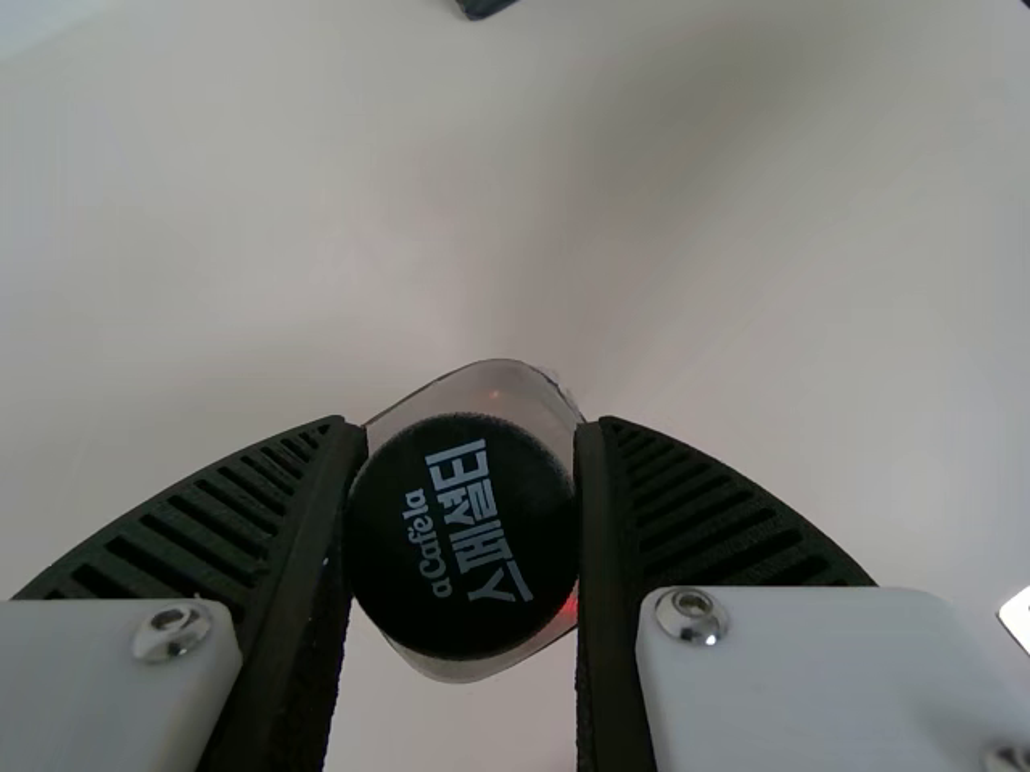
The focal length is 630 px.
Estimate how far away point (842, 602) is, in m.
0.070
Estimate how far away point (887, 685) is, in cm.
6.0
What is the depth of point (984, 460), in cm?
31.3
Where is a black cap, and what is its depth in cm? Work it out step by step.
Position in the image: (462, 523)
Opposite edges: (461, 414), (461, 658)
Size in pixels = 658 - 414 = 244 px
True size: about 4.1 cm
Depth = focal length * true size / size in pixels = 630 * 4.1 / 244 = 10.6 cm
